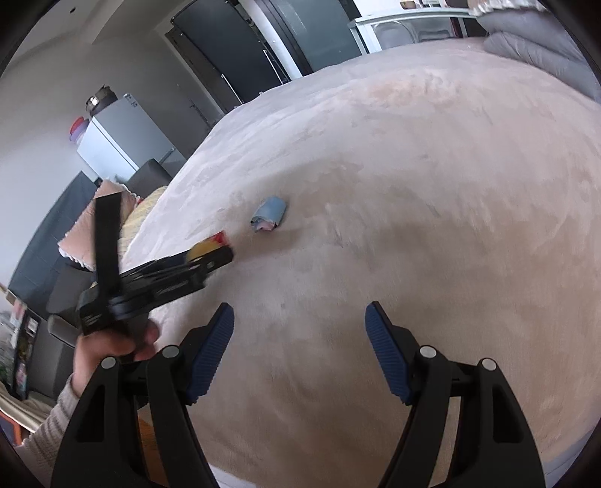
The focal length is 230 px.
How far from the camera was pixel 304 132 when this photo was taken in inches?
17.38

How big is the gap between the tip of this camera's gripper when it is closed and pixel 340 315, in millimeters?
68

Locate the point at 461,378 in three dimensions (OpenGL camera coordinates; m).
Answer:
(0.061, -0.049, -0.060)

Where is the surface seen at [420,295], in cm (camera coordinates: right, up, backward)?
(9.7, -3.6, -16.0)

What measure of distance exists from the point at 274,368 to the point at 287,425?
0.05 m

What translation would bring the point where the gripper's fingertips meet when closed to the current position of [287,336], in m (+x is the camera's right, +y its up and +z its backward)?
(-0.010, -0.041, -0.066)

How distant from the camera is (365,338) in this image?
6.40 inches

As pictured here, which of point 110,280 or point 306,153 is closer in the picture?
point 110,280

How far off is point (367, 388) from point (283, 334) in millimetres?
89

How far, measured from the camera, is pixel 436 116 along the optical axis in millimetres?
277

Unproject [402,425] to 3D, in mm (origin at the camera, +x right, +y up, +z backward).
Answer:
(70, -118, -109)

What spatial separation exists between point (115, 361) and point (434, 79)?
2.144ft

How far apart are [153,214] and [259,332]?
0.67 m

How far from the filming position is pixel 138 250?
21.29 inches

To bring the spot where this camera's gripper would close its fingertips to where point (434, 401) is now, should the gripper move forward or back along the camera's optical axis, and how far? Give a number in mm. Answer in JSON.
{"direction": "back", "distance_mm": 80}

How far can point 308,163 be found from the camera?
35.2 cm

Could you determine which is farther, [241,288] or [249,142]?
[249,142]

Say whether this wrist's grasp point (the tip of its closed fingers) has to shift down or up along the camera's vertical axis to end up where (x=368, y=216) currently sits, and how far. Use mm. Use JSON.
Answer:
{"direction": "up", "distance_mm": 71}

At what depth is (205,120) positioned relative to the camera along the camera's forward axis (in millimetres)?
2722

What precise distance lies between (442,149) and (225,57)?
198.6cm

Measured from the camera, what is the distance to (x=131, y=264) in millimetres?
514

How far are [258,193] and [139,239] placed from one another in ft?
1.60

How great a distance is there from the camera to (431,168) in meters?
0.23

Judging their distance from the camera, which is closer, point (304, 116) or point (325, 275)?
point (325, 275)

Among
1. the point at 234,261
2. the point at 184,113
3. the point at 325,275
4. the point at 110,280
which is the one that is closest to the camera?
the point at 110,280

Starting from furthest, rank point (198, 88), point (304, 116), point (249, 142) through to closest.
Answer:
point (198, 88), point (249, 142), point (304, 116)

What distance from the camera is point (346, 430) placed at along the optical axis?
0.402ft
